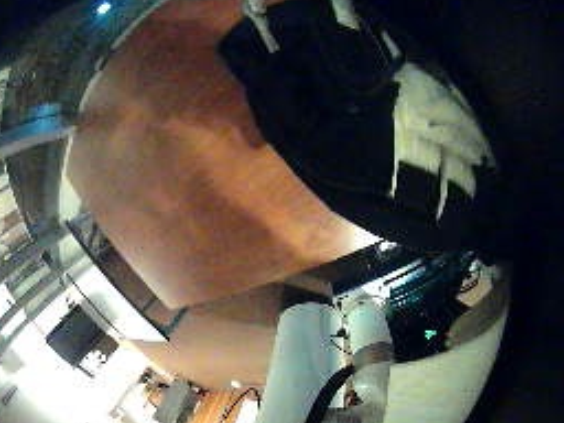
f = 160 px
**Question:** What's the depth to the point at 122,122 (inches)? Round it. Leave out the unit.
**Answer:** 8

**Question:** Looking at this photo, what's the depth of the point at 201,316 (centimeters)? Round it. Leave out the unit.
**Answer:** 148

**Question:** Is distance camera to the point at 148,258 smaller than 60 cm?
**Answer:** Yes.

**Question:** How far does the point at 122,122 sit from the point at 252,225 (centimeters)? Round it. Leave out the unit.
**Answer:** 33

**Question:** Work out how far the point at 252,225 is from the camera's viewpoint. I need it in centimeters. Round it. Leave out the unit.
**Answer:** 28

